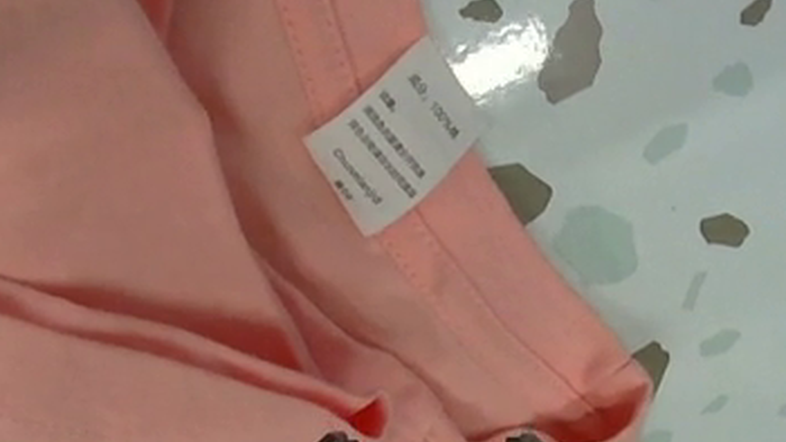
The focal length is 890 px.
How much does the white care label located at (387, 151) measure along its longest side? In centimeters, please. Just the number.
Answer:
3.5
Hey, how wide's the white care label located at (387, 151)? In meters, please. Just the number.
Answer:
0.024
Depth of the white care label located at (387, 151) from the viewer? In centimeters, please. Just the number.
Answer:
18.3
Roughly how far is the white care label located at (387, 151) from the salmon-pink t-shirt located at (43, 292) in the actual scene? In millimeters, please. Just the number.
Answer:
75
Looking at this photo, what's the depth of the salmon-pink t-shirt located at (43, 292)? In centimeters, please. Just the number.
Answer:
17.8
